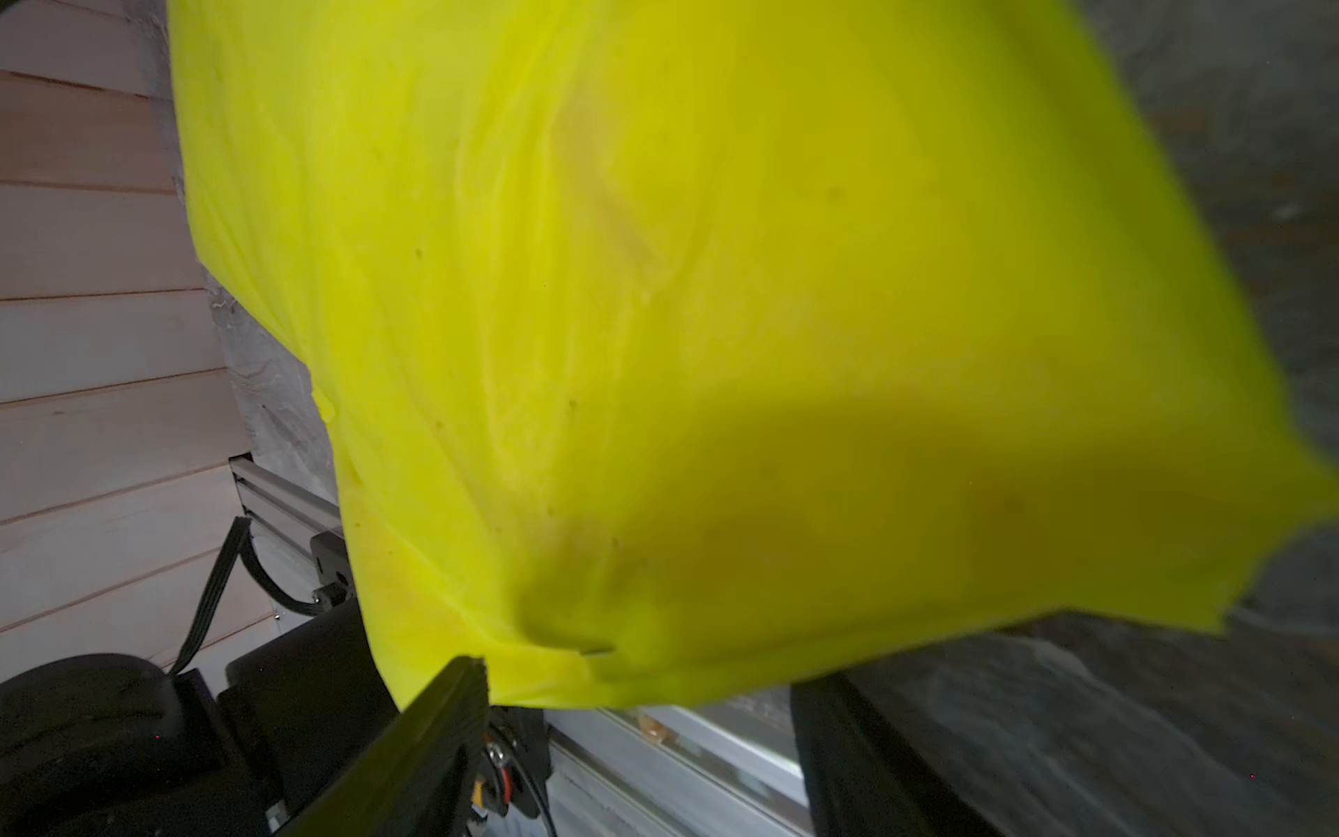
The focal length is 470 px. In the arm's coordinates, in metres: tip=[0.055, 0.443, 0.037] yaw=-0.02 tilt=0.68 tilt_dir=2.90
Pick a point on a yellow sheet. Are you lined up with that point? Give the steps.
Yellow sheet: at (621, 274)
Spot straight below the gripper: (651, 681)
Offset right in the image ≈ -0.004 m
Offset up in the image ≈ 0.074 m
Image right, in the arm's axes = (cos(yaw), sin(yaw)) = (cos(-0.02), sin(-0.02)) = (1.000, -0.020)
Image up, in the arm's axes = (-sin(yaw), cos(yaw)) = (0.020, 1.000)
Move = offset right × image right + offset up × image up = -0.004 × (1.000, -0.020) + 0.074 × (0.020, 1.000) = (-0.003, 0.074) m
Goal = tip + move = (0.055, 0.443) + (-0.003, 0.074) = (0.052, 0.517) m
Distance to move = √((-0.003)² + 0.074²) = 0.074 m
Lined up (within 0.02 m)? 0.074 ≥ 0.02, so no
